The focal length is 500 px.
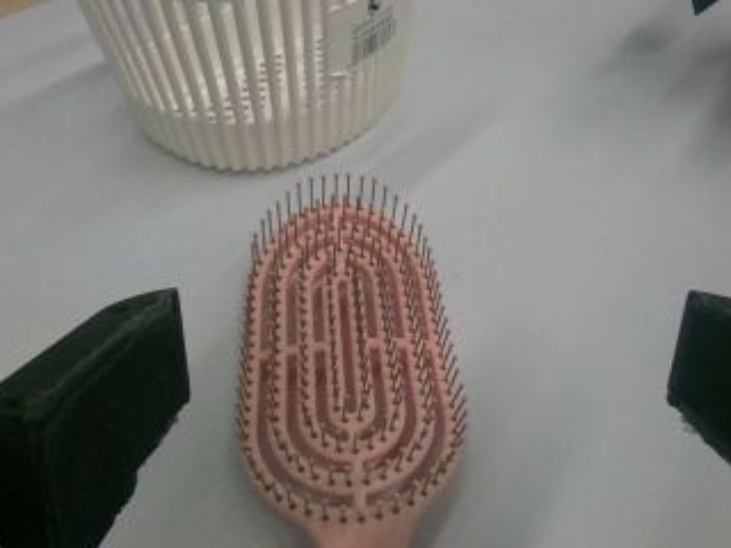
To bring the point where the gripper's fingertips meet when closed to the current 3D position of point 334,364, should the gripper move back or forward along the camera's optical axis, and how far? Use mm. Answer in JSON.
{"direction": "forward", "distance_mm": 56}

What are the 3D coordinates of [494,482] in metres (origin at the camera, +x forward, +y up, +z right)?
(0.159, -0.068, 0.042)

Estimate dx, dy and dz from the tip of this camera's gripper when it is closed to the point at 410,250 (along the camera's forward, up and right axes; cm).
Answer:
(8.9, 1.7, 0.4)

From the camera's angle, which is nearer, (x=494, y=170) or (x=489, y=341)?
(x=489, y=341)

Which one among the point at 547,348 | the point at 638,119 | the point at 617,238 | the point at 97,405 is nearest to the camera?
the point at 97,405

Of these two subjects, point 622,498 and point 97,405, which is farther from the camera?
point 622,498

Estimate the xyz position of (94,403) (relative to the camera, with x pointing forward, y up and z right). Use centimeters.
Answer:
(6.5, -1.7, -3.5)

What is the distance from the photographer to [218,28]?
0.175m

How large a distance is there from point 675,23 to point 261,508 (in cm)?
40.8

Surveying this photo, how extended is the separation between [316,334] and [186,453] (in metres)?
0.057

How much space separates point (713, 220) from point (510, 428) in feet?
0.510

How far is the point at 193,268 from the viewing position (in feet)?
0.676

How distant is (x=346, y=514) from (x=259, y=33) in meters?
0.163

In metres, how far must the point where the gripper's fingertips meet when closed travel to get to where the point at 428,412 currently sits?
0.057

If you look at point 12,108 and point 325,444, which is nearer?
point 325,444

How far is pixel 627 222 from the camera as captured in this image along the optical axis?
22.9 centimetres

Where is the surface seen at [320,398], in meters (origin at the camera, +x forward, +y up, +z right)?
(0.167, -0.042, -0.015)

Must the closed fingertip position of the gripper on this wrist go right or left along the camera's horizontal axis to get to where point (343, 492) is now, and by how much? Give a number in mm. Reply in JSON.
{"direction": "left", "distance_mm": 20}

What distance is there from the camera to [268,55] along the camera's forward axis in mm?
188

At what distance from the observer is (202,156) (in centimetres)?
22.8

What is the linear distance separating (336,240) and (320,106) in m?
0.064

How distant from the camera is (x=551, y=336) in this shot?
19.2 centimetres

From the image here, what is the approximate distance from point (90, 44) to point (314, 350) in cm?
25.6

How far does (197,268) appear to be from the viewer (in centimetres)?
20.6

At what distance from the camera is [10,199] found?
22.6 centimetres

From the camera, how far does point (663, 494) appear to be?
0.519 ft

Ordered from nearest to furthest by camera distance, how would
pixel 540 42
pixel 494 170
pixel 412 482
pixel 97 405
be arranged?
pixel 97 405
pixel 412 482
pixel 494 170
pixel 540 42
